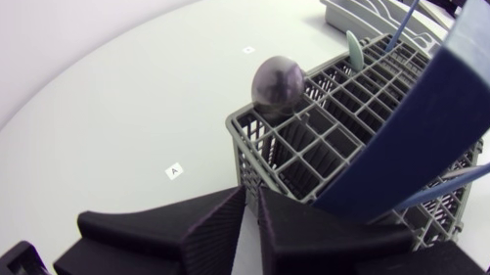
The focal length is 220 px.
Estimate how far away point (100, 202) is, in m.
0.190
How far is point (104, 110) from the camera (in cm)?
26.3
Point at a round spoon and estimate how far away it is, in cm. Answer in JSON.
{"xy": [278, 79], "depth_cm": 12.3}
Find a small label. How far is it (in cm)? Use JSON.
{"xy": [174, 170], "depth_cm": 22.5}
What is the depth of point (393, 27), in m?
0.379
